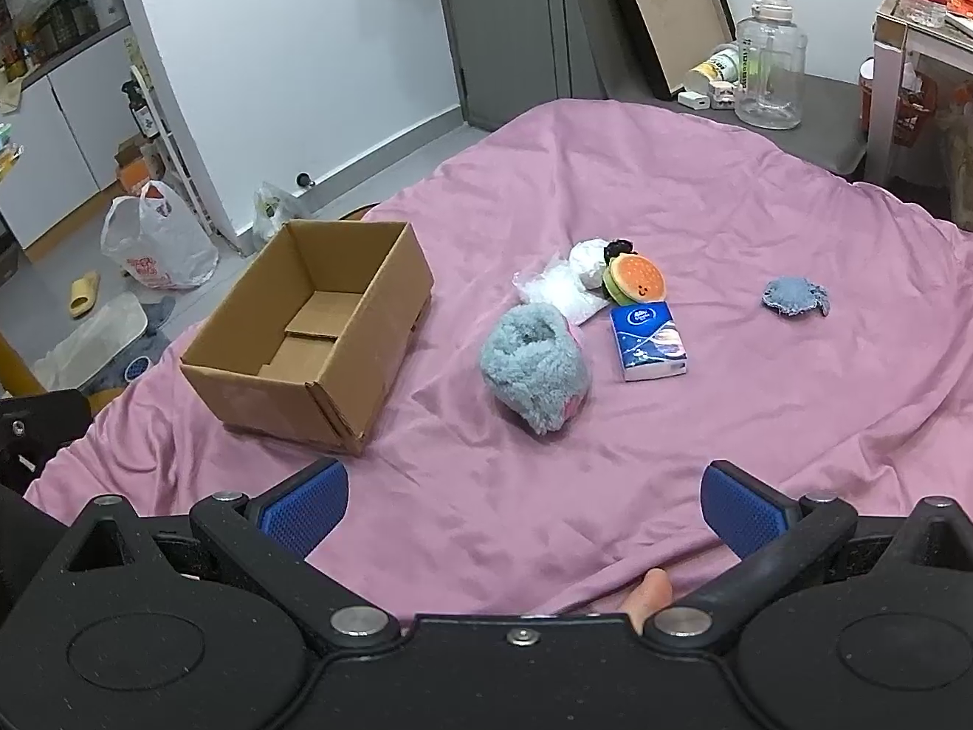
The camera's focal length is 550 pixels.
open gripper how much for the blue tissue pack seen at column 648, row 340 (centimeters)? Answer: 5.2 centimeters, roughly.
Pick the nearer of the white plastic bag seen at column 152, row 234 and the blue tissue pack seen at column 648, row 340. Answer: The blue tissue pack, by the look of it.
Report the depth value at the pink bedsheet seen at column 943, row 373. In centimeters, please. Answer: Depth: 37.4 centimeters.
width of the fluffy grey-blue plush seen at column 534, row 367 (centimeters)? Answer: 8.2 centimeters, roughly.
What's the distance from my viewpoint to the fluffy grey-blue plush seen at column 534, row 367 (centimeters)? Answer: Estimated at 39.8 centimeters.
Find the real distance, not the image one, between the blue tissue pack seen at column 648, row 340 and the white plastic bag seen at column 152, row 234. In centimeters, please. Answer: Straight line: 136.1 centimeters.
